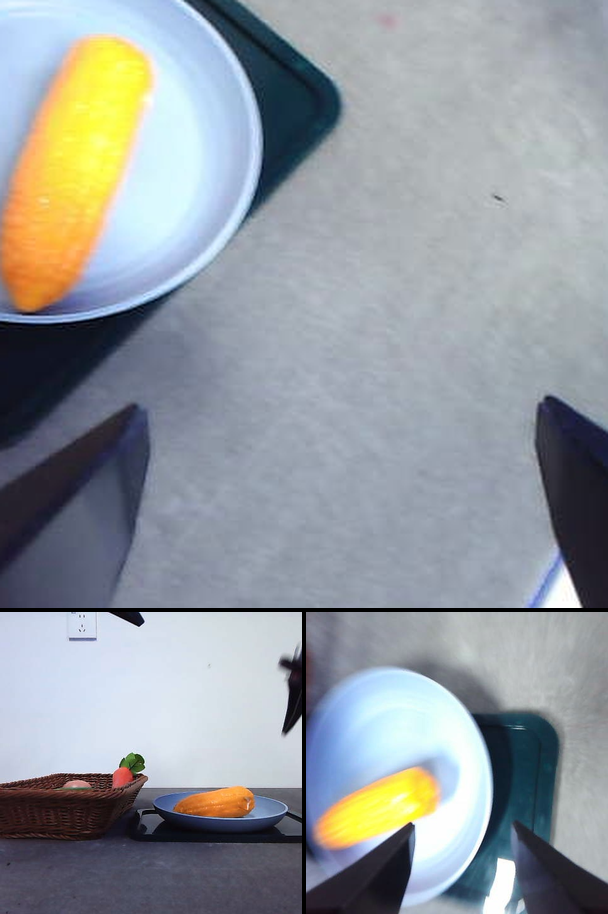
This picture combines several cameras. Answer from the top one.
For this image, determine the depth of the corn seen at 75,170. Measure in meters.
0.353 m.
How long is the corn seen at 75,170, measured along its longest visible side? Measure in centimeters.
14.4 cm.
